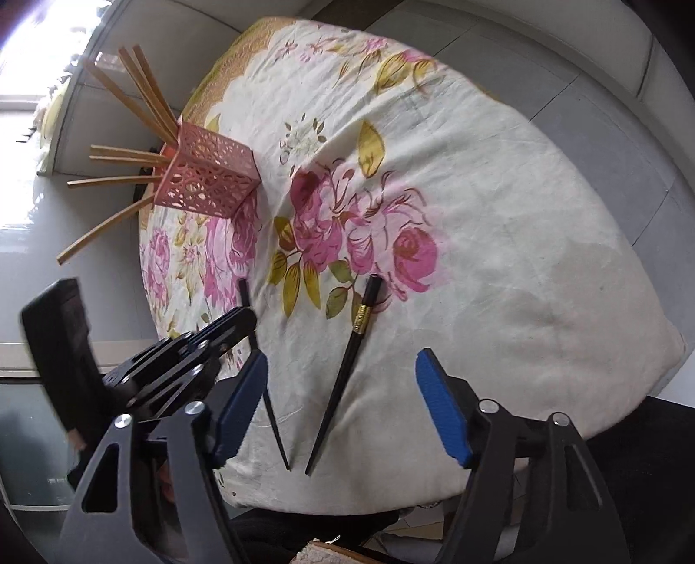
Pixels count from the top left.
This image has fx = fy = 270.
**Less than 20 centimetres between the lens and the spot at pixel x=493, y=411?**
Yes

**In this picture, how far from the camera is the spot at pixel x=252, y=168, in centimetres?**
26.1 centimetres

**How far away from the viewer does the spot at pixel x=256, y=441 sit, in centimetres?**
25.7 centimetres

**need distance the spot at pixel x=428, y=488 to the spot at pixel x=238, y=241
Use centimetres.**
29.7 centimetres

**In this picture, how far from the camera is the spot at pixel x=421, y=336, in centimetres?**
16.1 centimetres

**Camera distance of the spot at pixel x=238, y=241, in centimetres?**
27.9 centimetres

